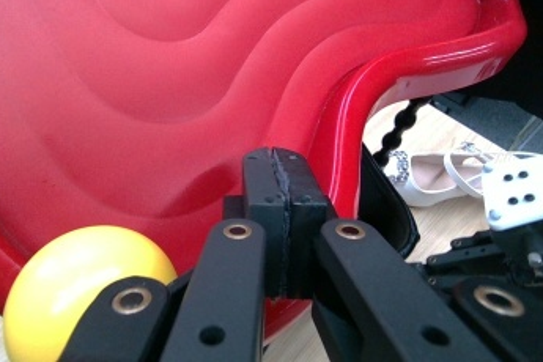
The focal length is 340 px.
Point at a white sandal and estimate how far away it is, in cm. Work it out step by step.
Position in the image: (433, 177)
Edge pixels: (457, 149), (463, 196)
Size in the image = √((463 − 457)² + (196 − 149)²) = 47 px
Real size ≈ 6.2 cm
Distance = focal length × real size / size in the image = 340 × 6.2 / 47 = 44.9 cm
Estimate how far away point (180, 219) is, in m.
0.13
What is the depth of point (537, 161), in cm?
19.5
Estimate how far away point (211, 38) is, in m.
0.14
